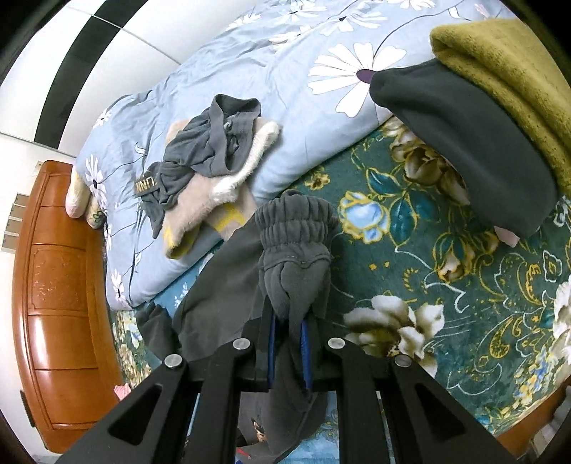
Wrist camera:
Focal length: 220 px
Measure how much further back the light blue daisy quilt located at [303, 71] is relative to the point at [432, 369]. Round it. Reply in plain English. -> My estimate is 0.11 m.
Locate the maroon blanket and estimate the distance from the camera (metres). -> I don't see the maroon blanket anywhere in the frame.
How far away does the point at [151, 255] sit from the point where this was shot? Round it. Reply in plain English. -> Somewhere near 0.51 m.
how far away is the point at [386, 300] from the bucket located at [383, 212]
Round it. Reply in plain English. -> This image doesn't seem to have a bucket in it.
Give me the depth of the point at [389, 377]. Round it. Reply in plain English. -> Maybe 0.06 m.
Between the point at [117, 250] and the teal floral blanket located at [445, 285], how far is it? Round it. Reply in plain English. -> 0.89 m or so.
